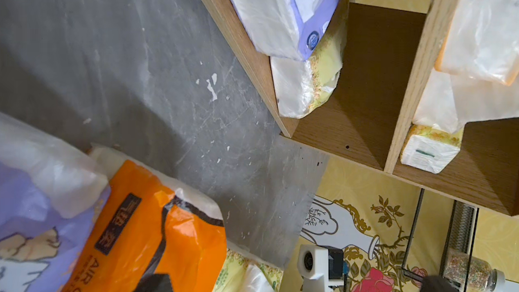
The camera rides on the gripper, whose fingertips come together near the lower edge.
Q1. How far forward is the orange pack, measured from the fingertips along where the gripper points?
A1. About 4.0 cm.

